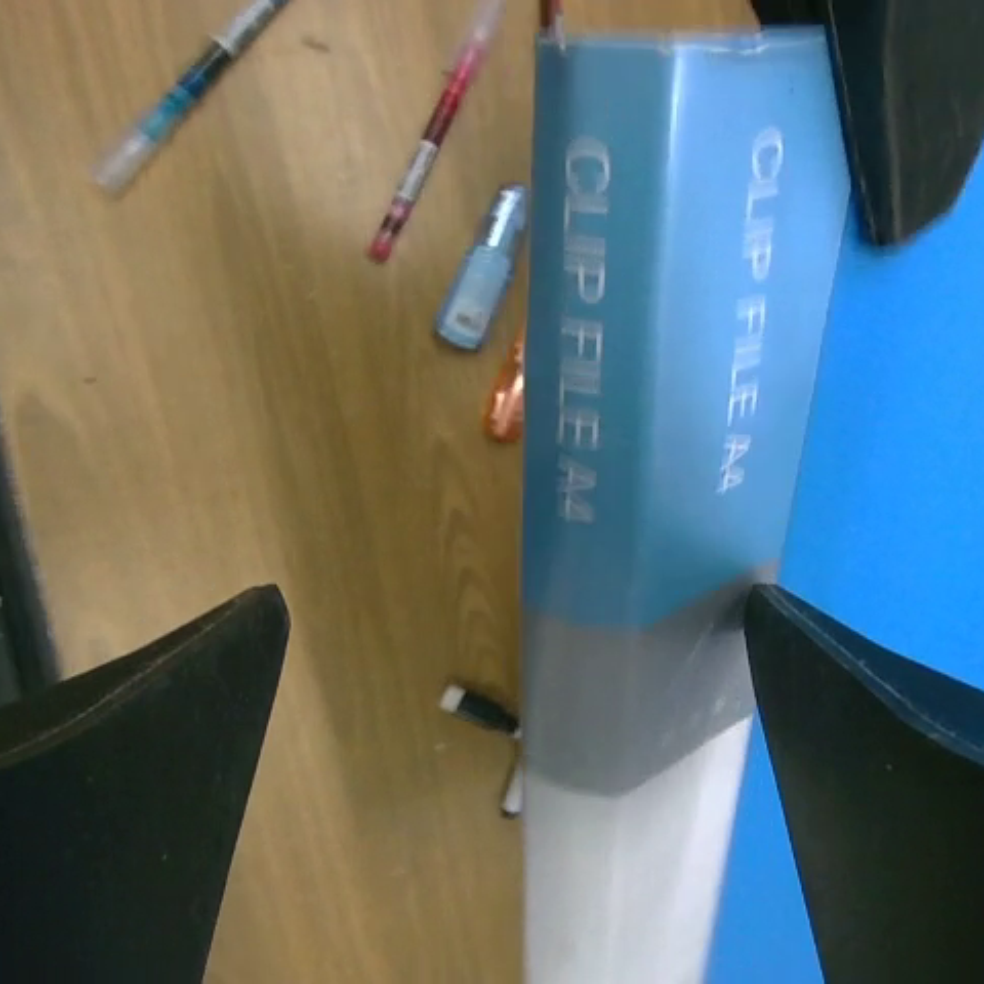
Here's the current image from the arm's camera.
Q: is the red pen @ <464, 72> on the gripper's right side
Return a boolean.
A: false
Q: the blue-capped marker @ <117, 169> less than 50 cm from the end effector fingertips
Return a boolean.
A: true
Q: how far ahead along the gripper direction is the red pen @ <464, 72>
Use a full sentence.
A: The fingertips would draw level with the red pen @ <464, 72> after a forward move of 13.0 in.
